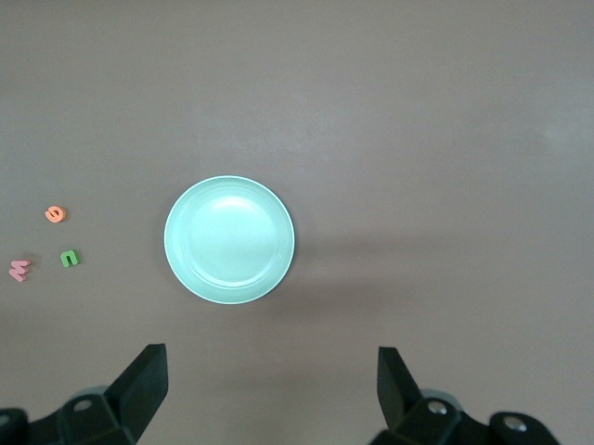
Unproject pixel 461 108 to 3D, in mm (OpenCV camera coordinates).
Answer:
(250, -177, 549)

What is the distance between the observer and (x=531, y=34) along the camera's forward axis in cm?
53.8

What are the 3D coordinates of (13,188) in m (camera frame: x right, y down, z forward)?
(-0.451, -0.056, 0.561)

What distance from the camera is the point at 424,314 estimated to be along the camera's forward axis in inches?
22.82

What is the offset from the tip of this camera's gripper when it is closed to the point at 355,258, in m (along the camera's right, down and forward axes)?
(0.099, -0.005, 0.407)

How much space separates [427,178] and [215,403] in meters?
0.505

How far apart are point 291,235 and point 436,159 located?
0.254 meters

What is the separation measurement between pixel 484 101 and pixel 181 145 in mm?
473

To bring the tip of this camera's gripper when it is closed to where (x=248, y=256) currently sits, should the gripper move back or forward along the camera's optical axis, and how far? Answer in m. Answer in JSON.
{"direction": "forward", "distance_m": 0.407}

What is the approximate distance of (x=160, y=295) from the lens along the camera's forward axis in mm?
581

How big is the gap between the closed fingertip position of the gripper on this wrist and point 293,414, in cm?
50.6

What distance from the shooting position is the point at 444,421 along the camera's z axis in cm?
9.8

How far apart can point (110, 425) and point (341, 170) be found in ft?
1.633

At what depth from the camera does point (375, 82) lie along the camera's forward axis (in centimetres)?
54.5

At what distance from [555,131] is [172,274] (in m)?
0.645

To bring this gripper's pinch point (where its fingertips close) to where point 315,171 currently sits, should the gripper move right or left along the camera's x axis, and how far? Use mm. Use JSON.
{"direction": "right", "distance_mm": 35}

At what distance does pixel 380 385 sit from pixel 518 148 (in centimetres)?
54.8

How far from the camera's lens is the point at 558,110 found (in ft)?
1.806

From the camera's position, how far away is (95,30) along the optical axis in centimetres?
53.7

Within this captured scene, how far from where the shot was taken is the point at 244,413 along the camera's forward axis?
598 millimetres

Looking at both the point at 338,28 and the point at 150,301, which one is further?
the point at 150,301

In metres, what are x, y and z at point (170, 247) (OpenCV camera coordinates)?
(-0.199, 0.037, 0.552)

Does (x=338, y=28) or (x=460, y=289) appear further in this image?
(x=460, y=289)

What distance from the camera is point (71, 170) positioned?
559 millimetres

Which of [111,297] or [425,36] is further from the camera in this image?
[111,297]
